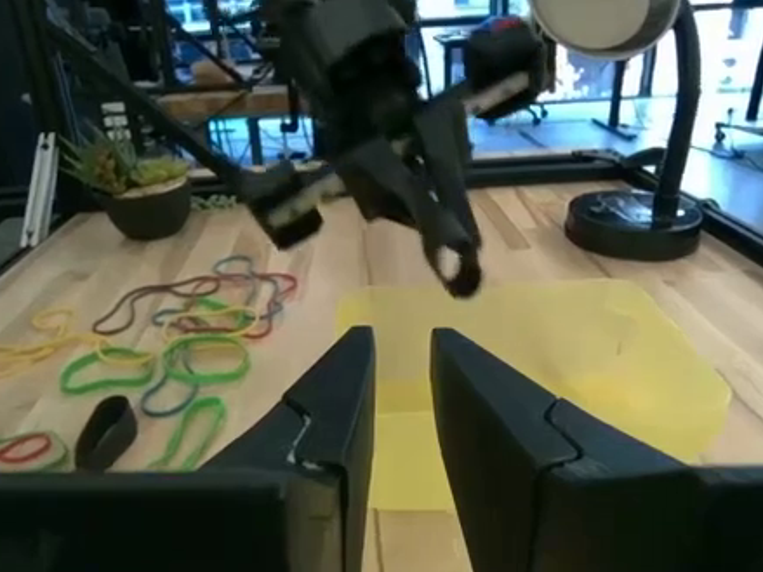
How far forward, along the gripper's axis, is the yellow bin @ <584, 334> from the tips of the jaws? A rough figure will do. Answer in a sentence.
Ignoring sideways offset, the yellow bin @ <584, 334> is ahead of the fingertips along the gripper's axis by 23 centimetres.
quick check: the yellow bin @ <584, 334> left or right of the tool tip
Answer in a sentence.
Aligning the TCP with the yellow bin @ <584, 334> requires a shift to the right.
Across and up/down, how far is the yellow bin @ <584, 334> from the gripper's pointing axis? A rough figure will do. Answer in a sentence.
The alignment correction needed for the yellow bin @ <584, 334> in the gripper's frame is 13 centimetres to the right and 11 centimetres down.
